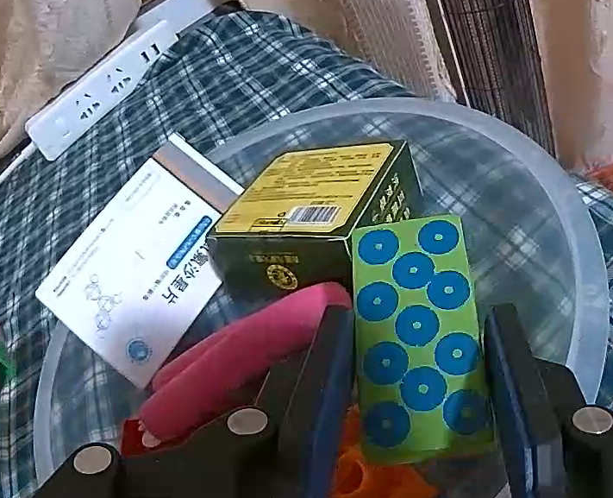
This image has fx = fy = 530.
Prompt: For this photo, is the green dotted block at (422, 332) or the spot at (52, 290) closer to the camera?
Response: The green dotted block at (422, 332), it seems.

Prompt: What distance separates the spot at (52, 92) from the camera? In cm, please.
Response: 47.4cm from the camera.

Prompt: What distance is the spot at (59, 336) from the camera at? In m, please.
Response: I'd estimate 0.227m.

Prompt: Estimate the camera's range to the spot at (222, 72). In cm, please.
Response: The camera is 43.6cm from the spot at (222, 72).

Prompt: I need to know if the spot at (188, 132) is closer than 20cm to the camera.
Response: nope

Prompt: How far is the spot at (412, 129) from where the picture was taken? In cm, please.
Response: It's roughly 22.4cm from the lens.

